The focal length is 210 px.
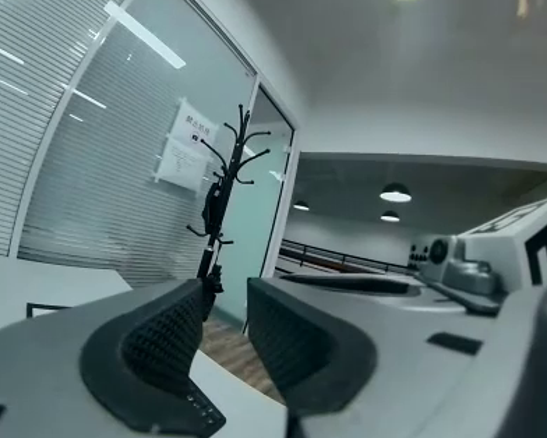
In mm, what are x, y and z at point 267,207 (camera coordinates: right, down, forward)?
(-59, -114, 2088)

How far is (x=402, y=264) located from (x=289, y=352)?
6138 mm

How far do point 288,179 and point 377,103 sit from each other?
4.257 feet

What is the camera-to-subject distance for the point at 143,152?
0.824 metres

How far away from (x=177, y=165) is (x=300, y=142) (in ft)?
5.563

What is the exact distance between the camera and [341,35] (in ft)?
6.590

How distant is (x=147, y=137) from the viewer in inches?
32.32

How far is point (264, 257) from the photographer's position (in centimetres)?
219.7

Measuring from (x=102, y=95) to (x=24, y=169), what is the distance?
44.7 centimetres

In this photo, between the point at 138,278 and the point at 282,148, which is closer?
the point at 138,278

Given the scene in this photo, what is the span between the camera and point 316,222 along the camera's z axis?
6324 millimetres

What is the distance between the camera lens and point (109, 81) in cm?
58.3

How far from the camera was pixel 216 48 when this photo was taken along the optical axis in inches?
41.11

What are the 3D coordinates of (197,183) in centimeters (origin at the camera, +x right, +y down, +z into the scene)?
(-43.8, -19.9, 115.1)

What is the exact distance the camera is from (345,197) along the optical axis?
6029 mm

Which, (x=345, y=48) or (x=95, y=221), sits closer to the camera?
(x=95, y=221)

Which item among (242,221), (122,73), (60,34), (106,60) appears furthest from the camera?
(242,221)

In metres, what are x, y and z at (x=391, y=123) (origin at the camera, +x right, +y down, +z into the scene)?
(1.242, -0.895, 1.944)

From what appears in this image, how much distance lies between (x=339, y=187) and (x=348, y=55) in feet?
13.406

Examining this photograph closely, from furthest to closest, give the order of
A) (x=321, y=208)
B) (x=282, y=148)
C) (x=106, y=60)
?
(x=321, y=208) → (x=282, y=148) → (x=106, y=60)

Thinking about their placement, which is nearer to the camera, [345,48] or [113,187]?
[113,187]

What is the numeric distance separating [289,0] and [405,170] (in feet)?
13.923

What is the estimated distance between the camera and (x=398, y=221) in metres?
5.226
